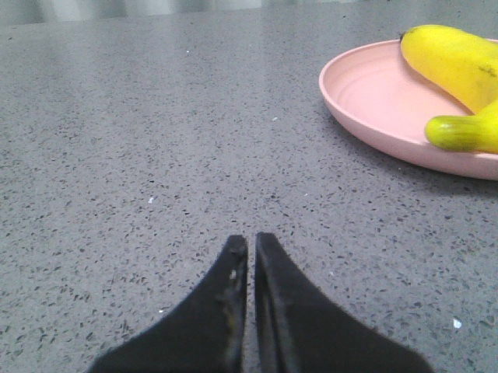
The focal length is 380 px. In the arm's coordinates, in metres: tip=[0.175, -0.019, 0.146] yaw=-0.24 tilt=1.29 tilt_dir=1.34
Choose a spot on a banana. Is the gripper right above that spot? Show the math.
Banana: pixel (456, 67)
Going straight down, the gripper lands at: (247, 352)
Gap right in the picture: about 0.144 m
Gap up in the picture: about 0.183 m
Picture right, in the arm's axes = (cos(yaw), sin(yaw)) = (cos(-0.24), sin(-0.24)) = (0.971, -0.238)
Picture up, in the arm's axes = (-sin(yaw), cos(yaw)) = (0.238, 0.971)
Move = gap right * picture right + gap up * picture up = 0.144 * (0.971, -0.238) + 0.183 * (0.238, 0.971) = (0.183, 0.143) m
New position = tip + move = (0.175, -0.019) + (0.183, 0.143) = (0.358, 0.124) m
Length of the move = sqrt(0.183^2 + 0.143^2) = 0.232 m
Lined up (within 0.02 m)? 0.232 >= 0.02, so no
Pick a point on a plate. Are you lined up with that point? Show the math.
Plate: pixel (373, 94)
Going straight down, the gripper lands at: (247, 352)
Gap right in the picture: about 0.101 m
Gap up in the picture: about 0.211 m
Picture right, in the arm's axes = (cos(yaw), sin(yaw)) = (cos(-0.24), sin(-0.24)) = (0.971, -0.238)
Picture up, in the arm's axes = (-sin(yaw), cos(yaw)) = (0.238, 0.971)
Move = gap right * picture right + gap up * picture up = 0.101 * (0.971, -0.238) + 0.211 * (0.238, 0.971) = (0.148, 0.181) m
New position = tip + move = (0.175, -0.019) + (0.148, 0.181) = (0.323, 0.162) m
Length of the move = sqrt(0.148^2 + 0.181^2) = 0.234 m
Lined up (within 0.02 m)? 0.234 >= 0.02, so no
